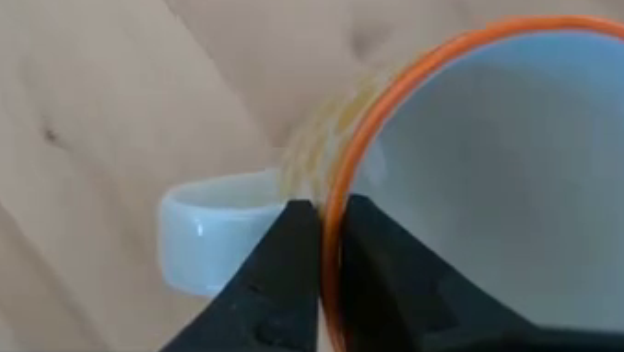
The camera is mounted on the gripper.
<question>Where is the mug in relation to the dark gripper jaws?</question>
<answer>The mug's rim is between the two dark gripper jaws.</answer>
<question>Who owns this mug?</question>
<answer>Can't tell from the photo.</answer>
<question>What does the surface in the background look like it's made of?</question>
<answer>It looks like pale wood, with visible grain and a knot.</answer>
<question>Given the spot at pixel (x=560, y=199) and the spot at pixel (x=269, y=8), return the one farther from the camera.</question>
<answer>Probably the spot at pixel (x=269, y=8).</answer>
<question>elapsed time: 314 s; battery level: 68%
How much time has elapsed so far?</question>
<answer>The elapsed time is 314 s.</answer>
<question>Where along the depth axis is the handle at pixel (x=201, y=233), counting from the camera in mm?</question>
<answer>Depth: 117 millimetres.</answer>
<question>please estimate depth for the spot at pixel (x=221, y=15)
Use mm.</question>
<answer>About 223 millimetres.</answer>
